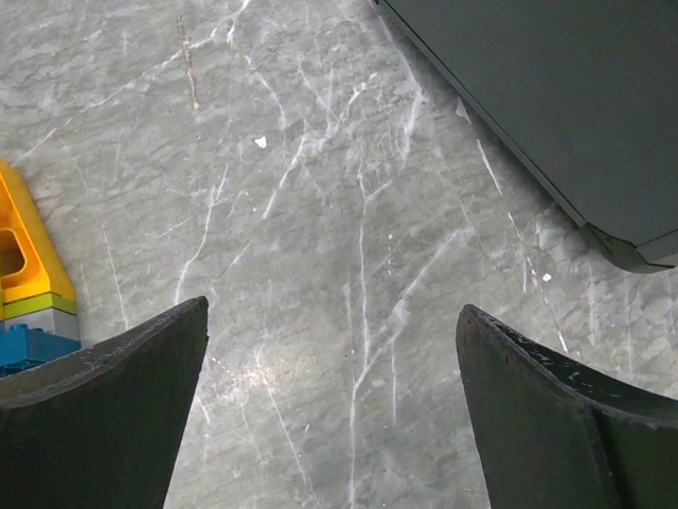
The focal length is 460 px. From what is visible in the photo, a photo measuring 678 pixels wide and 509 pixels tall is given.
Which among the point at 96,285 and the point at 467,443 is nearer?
the point at 467,443

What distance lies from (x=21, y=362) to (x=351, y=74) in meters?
0.332

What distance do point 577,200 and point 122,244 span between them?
335mm

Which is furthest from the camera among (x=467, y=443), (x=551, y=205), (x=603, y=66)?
(x=551, y=205)

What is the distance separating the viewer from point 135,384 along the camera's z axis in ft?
0.331

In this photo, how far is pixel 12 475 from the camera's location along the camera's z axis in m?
0.065

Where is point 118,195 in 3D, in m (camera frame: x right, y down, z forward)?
(-0.179, -0.048, 0.373)

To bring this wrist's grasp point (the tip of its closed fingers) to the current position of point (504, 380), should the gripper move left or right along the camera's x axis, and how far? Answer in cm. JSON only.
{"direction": "right", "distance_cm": 4.1}

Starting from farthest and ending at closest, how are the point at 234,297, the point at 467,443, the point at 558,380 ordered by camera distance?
1. the point at 234,297
2. the point at 467,443
3. the point at 558,380

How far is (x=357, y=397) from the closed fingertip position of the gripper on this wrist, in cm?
19.9

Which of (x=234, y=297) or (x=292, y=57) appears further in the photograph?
(x=292, y=57)

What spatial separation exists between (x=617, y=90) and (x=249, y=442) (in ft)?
0.992

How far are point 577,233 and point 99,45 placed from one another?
1.477 feet

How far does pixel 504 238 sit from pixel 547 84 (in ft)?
0.474

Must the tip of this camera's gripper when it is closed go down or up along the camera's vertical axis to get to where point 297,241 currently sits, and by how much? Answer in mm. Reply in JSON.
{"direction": "up", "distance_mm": 29}

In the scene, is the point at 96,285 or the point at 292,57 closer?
the point at 96,285

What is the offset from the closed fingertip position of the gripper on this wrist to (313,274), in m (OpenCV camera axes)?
(-0.017, -0.003, 0.206)

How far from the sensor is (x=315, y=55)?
0.416m

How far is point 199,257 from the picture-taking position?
0.359m

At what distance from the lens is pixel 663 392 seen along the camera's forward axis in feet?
1.089

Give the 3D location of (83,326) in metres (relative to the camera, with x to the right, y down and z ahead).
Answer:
(-0.190, 0.053, 0.342)

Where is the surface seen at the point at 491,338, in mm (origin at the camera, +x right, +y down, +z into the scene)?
(38, 21, 113)

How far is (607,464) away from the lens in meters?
0.062

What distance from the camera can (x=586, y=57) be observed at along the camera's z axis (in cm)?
20.9

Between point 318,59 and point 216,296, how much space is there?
23.0cm

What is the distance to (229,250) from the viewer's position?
1.183 feet

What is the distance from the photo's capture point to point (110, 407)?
0.091 metres
